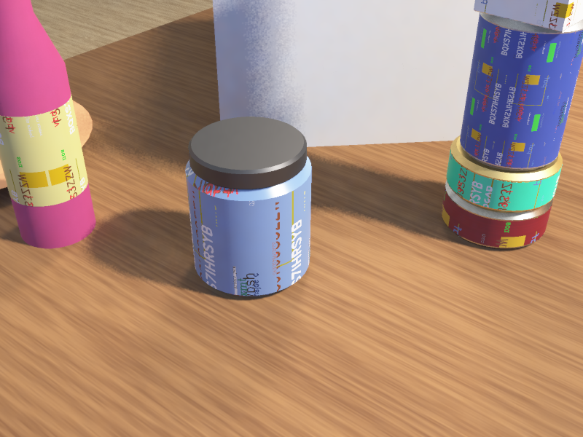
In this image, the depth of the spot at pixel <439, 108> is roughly 67 cm.
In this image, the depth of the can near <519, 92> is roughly 47 cm.
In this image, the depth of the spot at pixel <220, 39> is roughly 61 cm.
